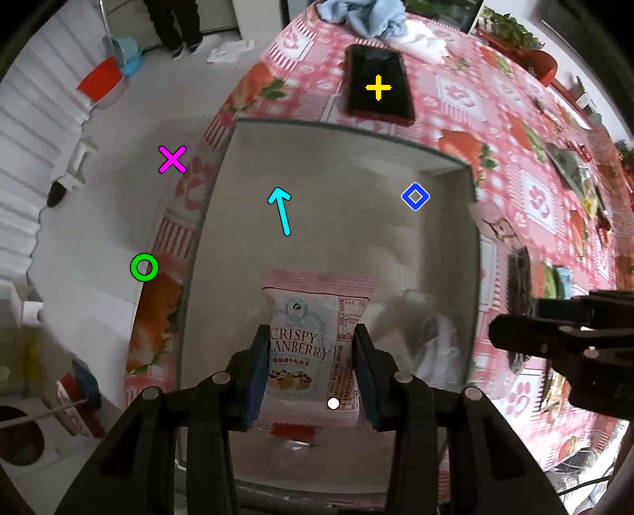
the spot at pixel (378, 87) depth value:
206 mm
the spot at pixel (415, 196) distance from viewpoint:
190 mm
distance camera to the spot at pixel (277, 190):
187 mm
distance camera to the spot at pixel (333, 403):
99 mm
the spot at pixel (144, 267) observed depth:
143 mm
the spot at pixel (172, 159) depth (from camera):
152 mm
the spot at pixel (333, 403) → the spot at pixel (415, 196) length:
173 mm
